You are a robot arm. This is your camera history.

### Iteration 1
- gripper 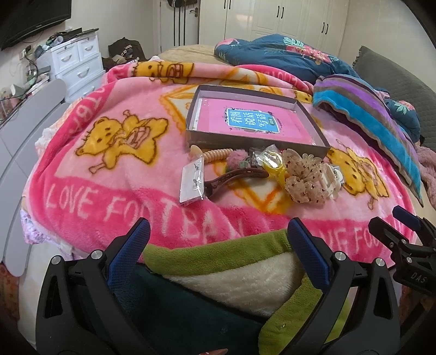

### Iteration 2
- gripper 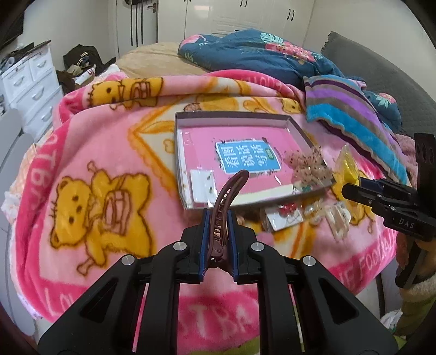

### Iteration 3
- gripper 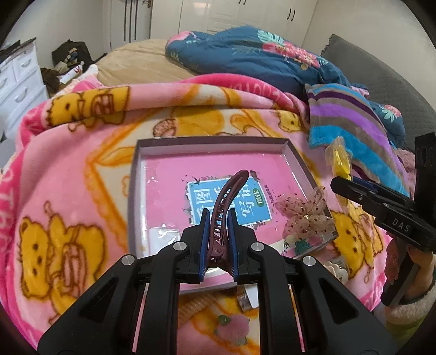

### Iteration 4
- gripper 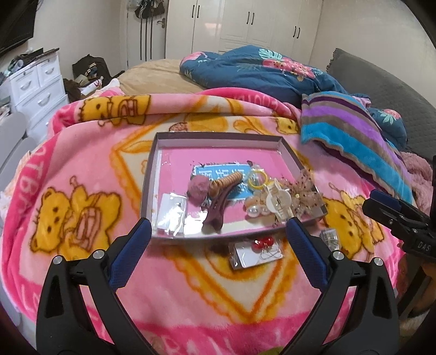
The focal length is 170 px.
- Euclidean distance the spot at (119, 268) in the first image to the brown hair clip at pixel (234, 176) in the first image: 199 mm
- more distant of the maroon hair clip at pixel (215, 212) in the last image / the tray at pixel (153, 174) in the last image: The tray
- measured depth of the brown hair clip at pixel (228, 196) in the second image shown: 116 mm
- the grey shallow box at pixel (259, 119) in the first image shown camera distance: 390 mm
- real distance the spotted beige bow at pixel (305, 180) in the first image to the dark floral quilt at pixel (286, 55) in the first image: 646 mm
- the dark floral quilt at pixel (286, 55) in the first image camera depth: 564 mm
